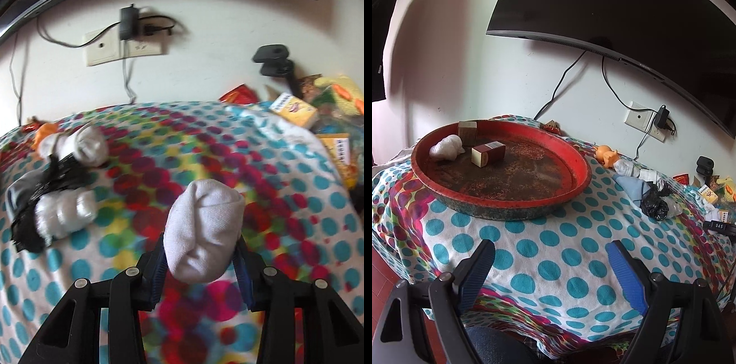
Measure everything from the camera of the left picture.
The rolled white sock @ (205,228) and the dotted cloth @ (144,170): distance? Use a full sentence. The rolled white sock @ (205,228) and the dotted cloth @ (144,170) are 154 millimetres apart.
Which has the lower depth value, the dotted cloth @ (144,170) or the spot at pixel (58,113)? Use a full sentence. Comparing how far the dotted cloth @ (144,170) and the spot at pixel (58,113) are from the camera, the nearer is the dotted cloth @ (144,170).
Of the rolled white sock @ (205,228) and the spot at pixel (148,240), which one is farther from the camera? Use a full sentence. Of the pair the spot at pixel (148,240) and the rolled white sock @ (205,228), the one farther out is the spot at pixel (148,240).
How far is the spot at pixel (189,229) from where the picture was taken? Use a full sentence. The estimated depth of the spot at pixel (189,229) from the camera is 86 millimetres.
